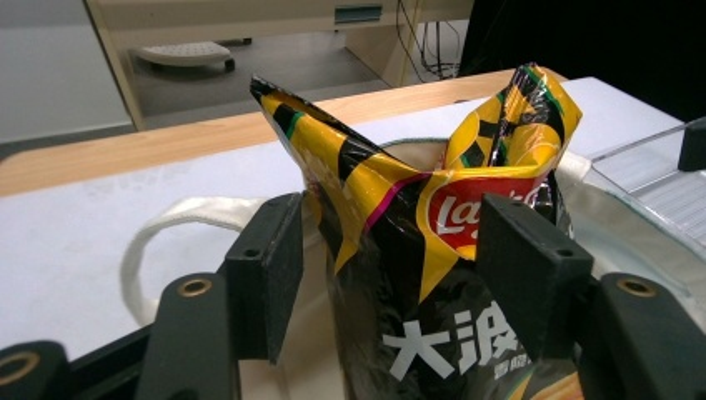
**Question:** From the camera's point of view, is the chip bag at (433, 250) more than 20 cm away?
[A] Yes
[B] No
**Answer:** [B]

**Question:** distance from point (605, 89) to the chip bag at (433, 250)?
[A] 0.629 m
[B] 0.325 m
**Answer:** [A]

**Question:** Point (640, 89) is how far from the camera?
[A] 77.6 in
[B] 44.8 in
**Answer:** [B]

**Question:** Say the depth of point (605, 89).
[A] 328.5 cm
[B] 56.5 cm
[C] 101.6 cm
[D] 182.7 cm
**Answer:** [B]

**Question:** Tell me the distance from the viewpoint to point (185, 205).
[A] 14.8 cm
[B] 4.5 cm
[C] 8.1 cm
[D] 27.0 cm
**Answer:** [A]

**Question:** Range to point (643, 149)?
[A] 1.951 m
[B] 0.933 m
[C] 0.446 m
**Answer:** [C]

